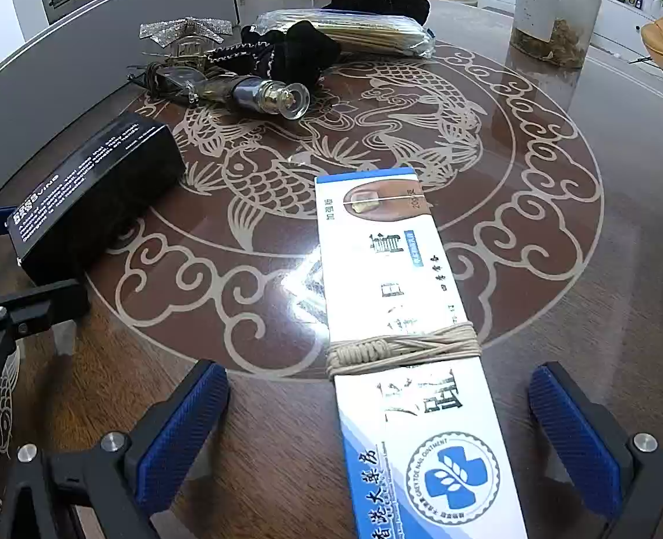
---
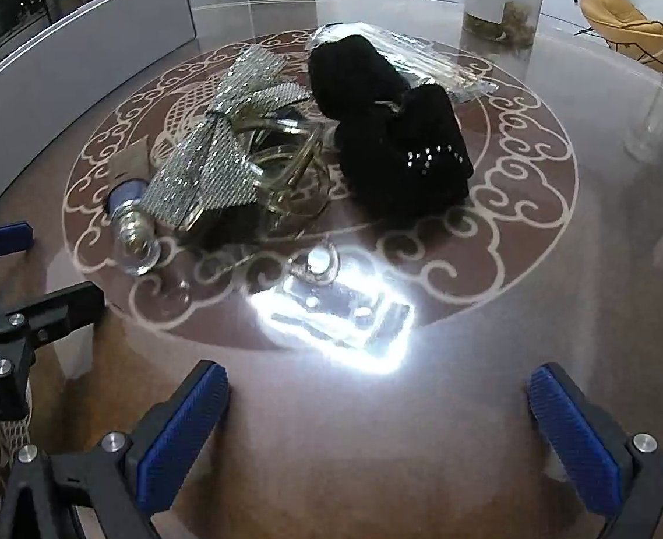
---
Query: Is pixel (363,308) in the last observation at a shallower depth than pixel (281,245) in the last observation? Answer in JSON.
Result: {"estimate": true}
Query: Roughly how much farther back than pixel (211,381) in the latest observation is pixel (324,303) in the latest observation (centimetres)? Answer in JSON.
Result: {"estimate_cm": 3.4}
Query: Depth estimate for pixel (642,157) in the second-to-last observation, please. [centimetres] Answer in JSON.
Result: {"estimate_cm": 18.1}
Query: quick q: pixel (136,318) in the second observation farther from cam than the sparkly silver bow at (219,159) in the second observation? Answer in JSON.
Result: {"estimate": true}
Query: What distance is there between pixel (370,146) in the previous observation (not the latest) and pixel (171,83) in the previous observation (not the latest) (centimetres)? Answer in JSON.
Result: {"estimate_cm": 18.3}
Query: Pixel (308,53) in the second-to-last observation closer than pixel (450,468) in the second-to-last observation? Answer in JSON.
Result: {"estimate": false}
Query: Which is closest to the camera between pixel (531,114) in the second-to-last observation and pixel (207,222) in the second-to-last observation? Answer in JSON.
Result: {"estimate": "pixel (207,222) in the second-to-last observation"}
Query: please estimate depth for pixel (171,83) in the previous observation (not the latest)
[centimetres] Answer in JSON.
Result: {"estimate_cm": 24.7}
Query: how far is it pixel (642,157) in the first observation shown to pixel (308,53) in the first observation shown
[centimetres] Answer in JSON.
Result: {"estimate_cm": 25.5}
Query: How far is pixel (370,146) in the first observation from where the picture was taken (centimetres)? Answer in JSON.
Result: {"estimate_cm": 19.9}
